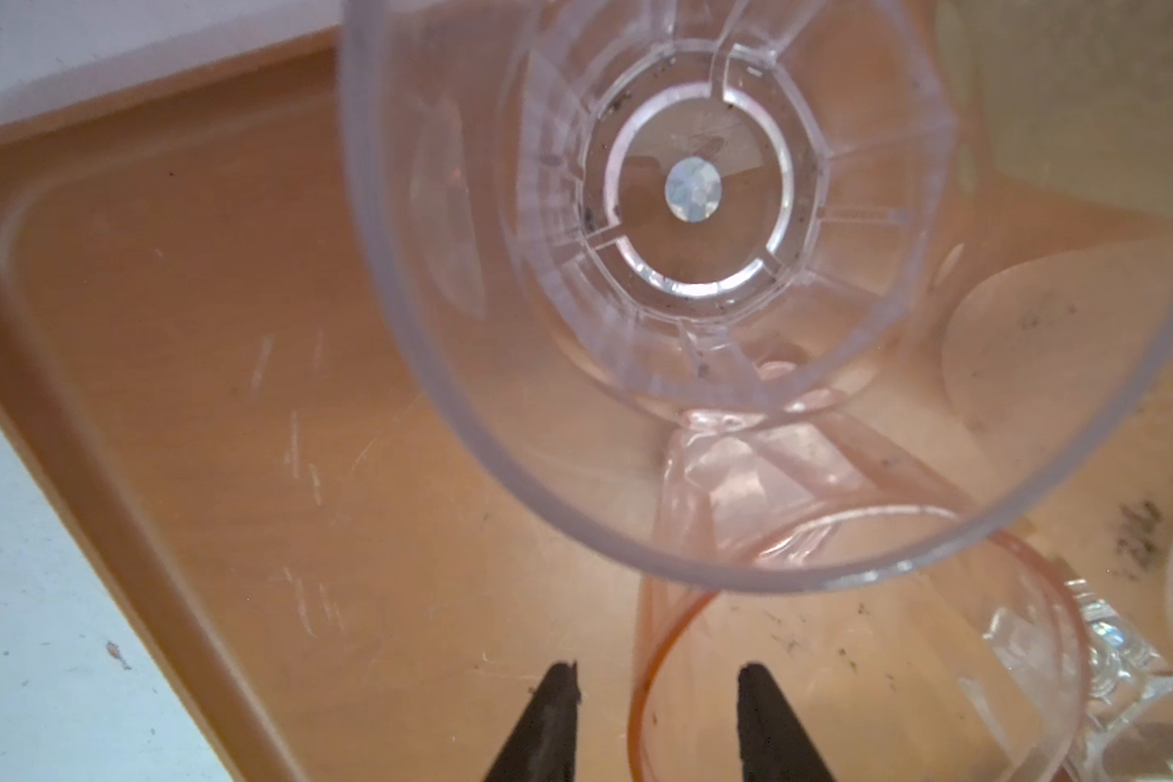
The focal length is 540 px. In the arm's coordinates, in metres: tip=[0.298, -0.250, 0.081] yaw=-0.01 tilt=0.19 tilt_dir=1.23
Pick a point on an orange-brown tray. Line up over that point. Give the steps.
Orange-brown tray: pixel (354, 604)
Spot straight below the gripper: (650, 707)
Offset right in the picture ≈ -0.085 m
Offset up in the picture ≈ -0.028 m (as if seen from straight overhead; perspective puts the point's pixel above the landing spot)
Picture right, in the arm's axes = (cos(yaw), sin(yaw)) = (cos(-0.01), sin(-0.01)) = (1.000, -0.010)
Picture up, in the arm's axes = (-sin(yaw), cos(yaw)) = (0.010, 1.000)
Move = offset right · picture right + offset up · picture up = -0.085 · (1.000, -0.010) + (-0.028) · (0.010, 1.000) = (-0.085, -0.027) m
Target = tip + move = (0.298, -0.250) + (-0.085, -0.027) = (0.213, -0.277) m
Distance to move = √((-0.085)² + (-0.027)²) = 0.089 m
Already lined up (within 0.02 m)? 0.089 ≥ 0.02, so no
